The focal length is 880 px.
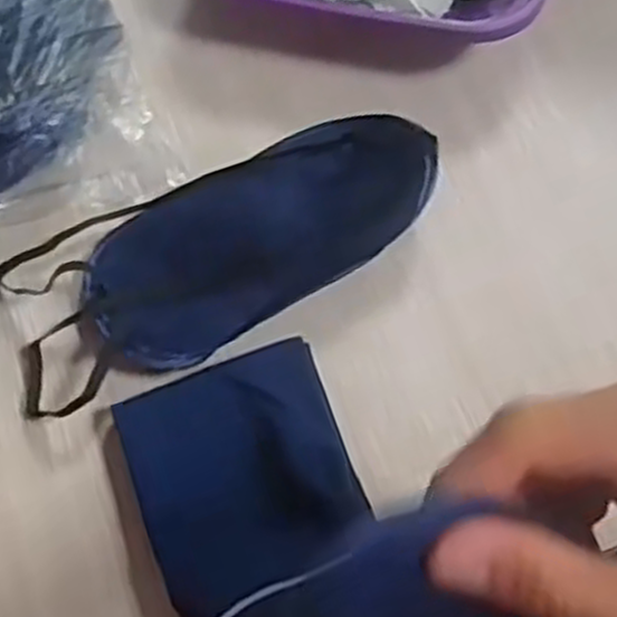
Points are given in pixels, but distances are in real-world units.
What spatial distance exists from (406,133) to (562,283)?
10.1 cm

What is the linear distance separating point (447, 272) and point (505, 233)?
35 millimetres

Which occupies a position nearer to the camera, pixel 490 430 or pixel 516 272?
pixel 490 430

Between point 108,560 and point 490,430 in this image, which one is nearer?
point 490,430

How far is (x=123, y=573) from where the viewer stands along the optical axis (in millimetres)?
382

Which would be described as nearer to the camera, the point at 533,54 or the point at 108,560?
the point at 108,560

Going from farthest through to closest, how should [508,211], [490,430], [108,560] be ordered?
[508,211] → [108,560] → [490,430]

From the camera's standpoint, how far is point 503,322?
414 mm

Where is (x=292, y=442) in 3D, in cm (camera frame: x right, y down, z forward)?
(-0.7, 5.4, 37.5)

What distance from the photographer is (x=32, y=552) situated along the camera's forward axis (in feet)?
1.265

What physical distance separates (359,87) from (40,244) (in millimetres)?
180

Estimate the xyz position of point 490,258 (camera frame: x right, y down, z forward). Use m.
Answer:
(0.086, -0.025, 0.423)

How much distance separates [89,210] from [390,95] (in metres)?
0.165

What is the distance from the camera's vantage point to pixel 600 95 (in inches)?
17.83

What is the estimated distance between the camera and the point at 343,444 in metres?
0.393

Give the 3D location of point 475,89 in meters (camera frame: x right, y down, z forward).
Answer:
(0.087, -0.114, 0.451)

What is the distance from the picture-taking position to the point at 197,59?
461 mm

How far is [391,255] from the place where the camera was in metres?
0.421

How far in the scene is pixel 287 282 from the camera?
39.8 cm

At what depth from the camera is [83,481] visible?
0.393 m

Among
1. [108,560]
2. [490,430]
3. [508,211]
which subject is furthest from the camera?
[508,211]

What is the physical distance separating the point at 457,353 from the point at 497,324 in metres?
0.024
